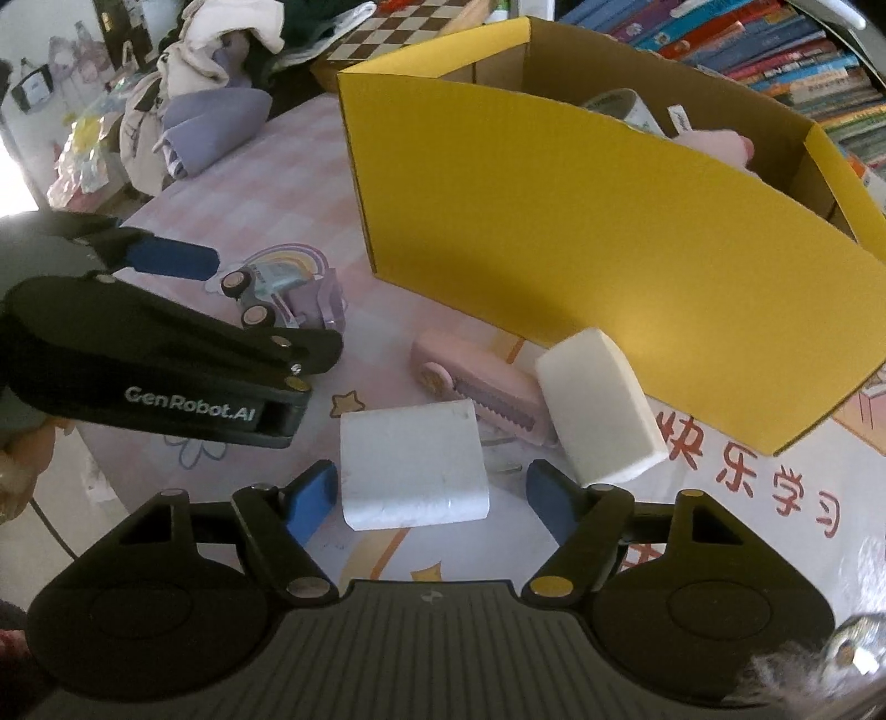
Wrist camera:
Query: The white charger block near 413,468 — how wide is it in reality? Answer in millimeters. Return JSON.
Result: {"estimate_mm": 49}
Query: Straight-line distance, the pink gadget near 450,366 to the white charger block near 413,468? Answer in millimeters. Return JSON.
Result: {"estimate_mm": 46}
